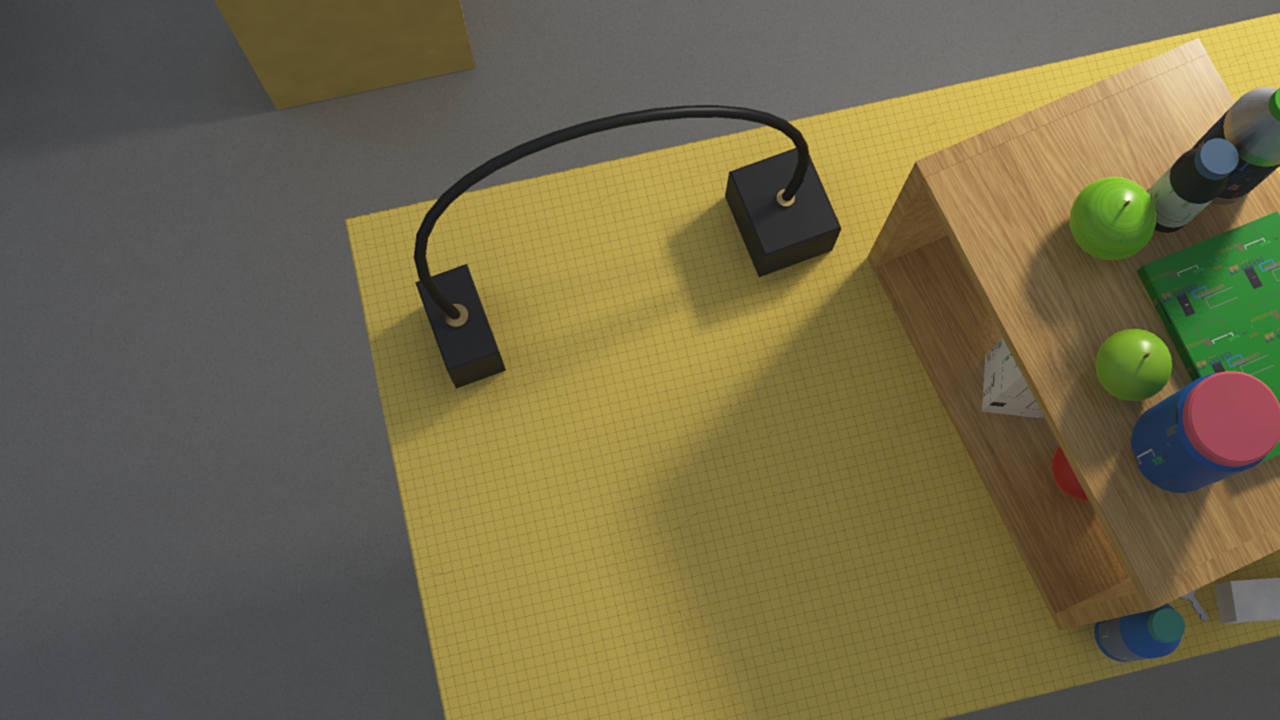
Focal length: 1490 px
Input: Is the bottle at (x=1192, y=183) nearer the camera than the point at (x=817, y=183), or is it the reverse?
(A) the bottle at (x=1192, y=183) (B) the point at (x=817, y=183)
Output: A
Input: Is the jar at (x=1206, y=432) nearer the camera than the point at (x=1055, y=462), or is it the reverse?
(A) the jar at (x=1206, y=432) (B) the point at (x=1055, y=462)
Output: A
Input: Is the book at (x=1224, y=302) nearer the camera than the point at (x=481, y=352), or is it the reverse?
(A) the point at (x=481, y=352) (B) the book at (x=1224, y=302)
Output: B
